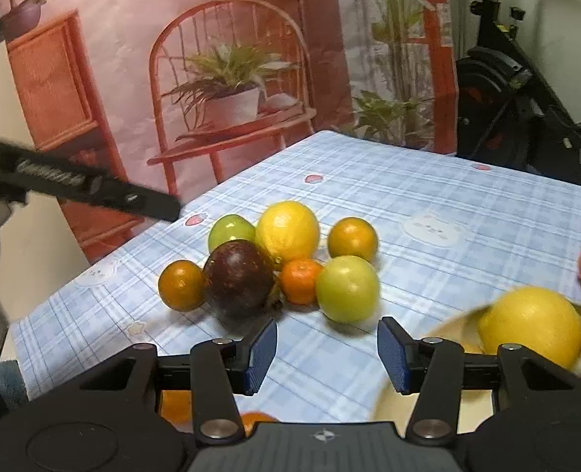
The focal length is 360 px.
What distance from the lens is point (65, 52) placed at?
632mm

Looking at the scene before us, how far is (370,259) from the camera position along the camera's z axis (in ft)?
0.92

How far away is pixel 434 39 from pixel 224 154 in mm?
713

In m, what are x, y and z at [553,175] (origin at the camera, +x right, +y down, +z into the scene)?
(0.797, -0.191, 0.887)

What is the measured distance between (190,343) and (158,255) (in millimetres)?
137

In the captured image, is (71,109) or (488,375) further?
(71,109)

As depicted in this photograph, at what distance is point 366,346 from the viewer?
0.723 ft

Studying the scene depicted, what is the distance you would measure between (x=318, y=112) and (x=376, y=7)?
348 millimetres

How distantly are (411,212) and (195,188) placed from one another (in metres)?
0.68

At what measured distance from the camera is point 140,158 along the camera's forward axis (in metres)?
0.82

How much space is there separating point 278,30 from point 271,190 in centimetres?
56.5

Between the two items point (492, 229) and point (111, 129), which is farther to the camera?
point (111, 129)

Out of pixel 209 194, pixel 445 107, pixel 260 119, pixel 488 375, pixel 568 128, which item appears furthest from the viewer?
pixel 445 107

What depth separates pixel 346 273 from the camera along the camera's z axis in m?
0.23

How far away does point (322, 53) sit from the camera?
0.85 meters

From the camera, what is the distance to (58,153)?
0.73 m

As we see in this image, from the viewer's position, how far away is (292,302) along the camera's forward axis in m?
0.27

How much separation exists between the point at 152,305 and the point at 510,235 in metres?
0.33

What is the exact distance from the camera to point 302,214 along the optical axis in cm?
29.3

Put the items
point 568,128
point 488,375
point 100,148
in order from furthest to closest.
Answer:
point 100,148 > point 568,128 > point 488,375

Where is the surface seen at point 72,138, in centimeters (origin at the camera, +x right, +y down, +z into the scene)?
(-52.6, -22.9, 73.2)

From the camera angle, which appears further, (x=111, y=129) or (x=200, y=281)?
(x=111, y=129)

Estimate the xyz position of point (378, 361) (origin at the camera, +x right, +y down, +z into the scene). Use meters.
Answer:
(0.053, 0.077, 0.207)
